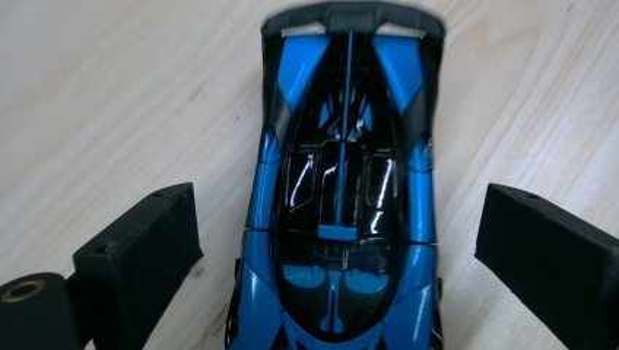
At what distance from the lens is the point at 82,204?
0.144 meters

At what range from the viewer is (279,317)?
3.79 inches

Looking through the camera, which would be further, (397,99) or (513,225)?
(397,99)

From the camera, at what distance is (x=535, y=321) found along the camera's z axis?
0.112 meters

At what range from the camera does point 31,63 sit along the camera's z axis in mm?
173

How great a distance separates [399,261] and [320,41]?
0.267ft

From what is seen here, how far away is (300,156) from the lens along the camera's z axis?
0.347 feet

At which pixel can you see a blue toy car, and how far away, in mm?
[343, 190], 101 mm

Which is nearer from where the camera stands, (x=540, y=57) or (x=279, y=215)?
(x=279, y=215)

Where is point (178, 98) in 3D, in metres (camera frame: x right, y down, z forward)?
(-0.064, -0.038, 0.156)

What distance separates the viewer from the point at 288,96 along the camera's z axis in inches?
4.40

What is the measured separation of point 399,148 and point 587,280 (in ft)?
0.192

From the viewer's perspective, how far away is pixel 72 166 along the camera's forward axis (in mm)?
151

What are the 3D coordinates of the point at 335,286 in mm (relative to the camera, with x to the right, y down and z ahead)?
(8, 34, 96)

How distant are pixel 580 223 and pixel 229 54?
153mm

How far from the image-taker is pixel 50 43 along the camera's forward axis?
175 millimetres

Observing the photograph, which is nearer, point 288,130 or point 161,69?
point 288,130

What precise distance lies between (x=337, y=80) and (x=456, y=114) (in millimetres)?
60
